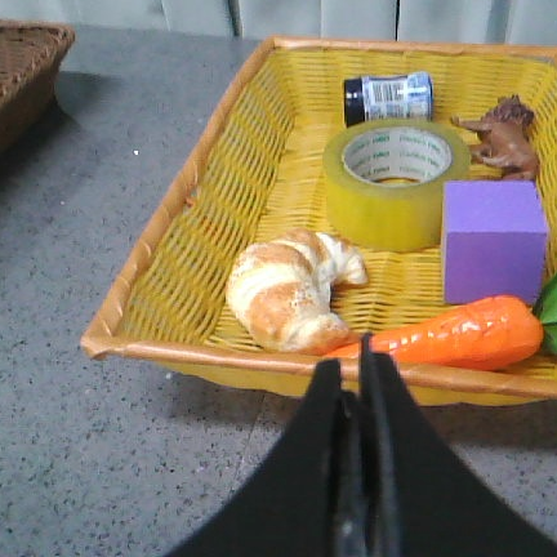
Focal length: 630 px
Query: Right or left: which way to slide the gripper toward the purple block near (495, 228)?
Result: right
Query: What is the separation between the fingertips and the yellow basket near (249, 183)? Answer in inches. Digits only.
Result: 15.7
Query: How far in front of the tool tip does the tape near (387, 166) sit along the approach axis, ignoring sideways offset? Answer in inches. Digits only.
Result: 16.0
Query: Give the horizontal offset in the image from the fingertips to the tape near (387, 166). Answer in inches. Digits only. Positive means left.
Result: -1.2
Query: What's the along-axis gap between the gripper tips and the purple block near (495, 228)? Answer in inches. Digits only.
Result: 10.2
